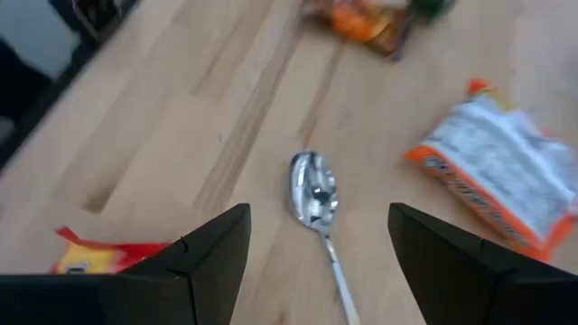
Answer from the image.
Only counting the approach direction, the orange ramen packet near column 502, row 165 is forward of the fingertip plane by 12cm.
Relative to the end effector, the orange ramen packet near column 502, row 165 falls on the right.
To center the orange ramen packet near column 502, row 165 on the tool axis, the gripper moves 16cm to the right and 3cm down.
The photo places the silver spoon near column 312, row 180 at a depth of 23cm.
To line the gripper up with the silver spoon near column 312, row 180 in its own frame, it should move 1cm to the right and 4cm down.
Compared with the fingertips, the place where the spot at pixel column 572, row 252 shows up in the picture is lower.
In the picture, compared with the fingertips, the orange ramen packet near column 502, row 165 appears higher.
